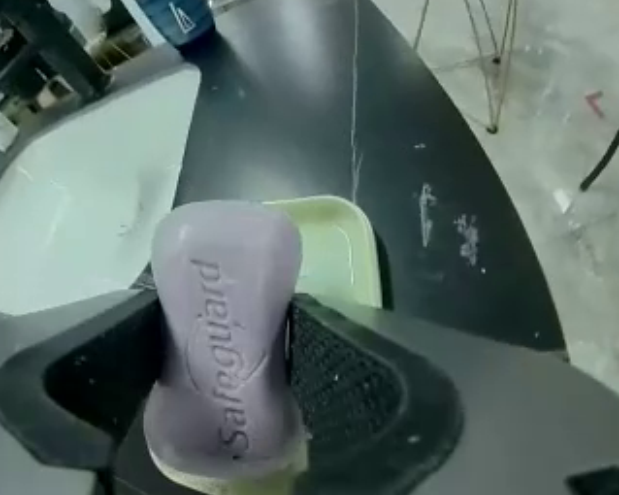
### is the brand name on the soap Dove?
No, it says Safeguard

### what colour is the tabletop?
Black

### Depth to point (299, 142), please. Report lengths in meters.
roughly 0.175 m

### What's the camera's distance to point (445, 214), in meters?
roughly 0.137 m

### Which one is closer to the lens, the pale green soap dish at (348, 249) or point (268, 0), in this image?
the pale green soap dish at (348, 249)

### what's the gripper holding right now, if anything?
It's holding a light purple bar of soap between its two fingers.

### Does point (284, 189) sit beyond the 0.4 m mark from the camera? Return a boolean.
false

